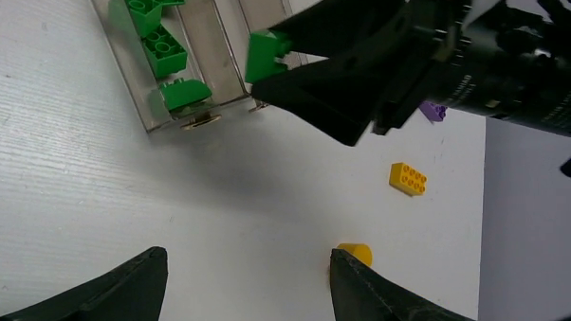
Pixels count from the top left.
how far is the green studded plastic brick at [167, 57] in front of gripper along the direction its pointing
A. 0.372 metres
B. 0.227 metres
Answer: B.
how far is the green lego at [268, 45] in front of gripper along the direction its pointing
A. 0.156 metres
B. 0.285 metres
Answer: A.
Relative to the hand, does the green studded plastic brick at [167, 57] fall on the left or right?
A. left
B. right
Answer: A.
